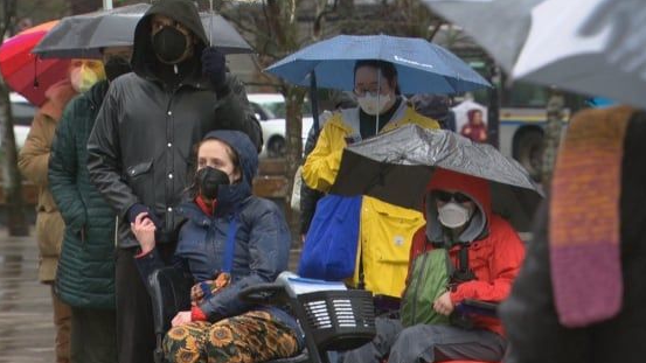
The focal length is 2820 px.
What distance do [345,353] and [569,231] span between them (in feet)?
19.1

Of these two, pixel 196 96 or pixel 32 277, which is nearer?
pixel 196 96

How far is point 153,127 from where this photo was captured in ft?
39.2

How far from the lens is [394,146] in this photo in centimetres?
1047

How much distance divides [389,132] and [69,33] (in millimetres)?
3578

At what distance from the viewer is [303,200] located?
14.0 meters

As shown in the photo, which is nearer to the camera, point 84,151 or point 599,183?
point 599,183

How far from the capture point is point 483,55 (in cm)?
3919

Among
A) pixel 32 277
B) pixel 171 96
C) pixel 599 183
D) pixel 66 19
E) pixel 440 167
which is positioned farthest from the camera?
pixel 32 277

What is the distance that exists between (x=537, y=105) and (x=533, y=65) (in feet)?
165

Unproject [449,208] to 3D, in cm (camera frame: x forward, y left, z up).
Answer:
(1008, -45, -10)

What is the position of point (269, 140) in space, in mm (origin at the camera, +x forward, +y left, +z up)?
(52580, 1001, 762)

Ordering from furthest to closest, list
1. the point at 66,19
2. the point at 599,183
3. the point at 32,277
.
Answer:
1. the point at 32,277
2. the point at 66,19
3. the point at 599,183

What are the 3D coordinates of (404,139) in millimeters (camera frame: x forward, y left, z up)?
(10537, -305, 157)

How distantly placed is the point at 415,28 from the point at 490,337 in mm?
18614

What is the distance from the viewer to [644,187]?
5600 mm

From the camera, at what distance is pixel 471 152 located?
10.3 m

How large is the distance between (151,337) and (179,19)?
4.58ft

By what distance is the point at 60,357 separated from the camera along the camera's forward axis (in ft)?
46.4

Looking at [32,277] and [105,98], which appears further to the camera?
[32,277]

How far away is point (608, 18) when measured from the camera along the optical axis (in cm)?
517

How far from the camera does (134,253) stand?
11945 mm

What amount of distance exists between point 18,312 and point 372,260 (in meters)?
9.57
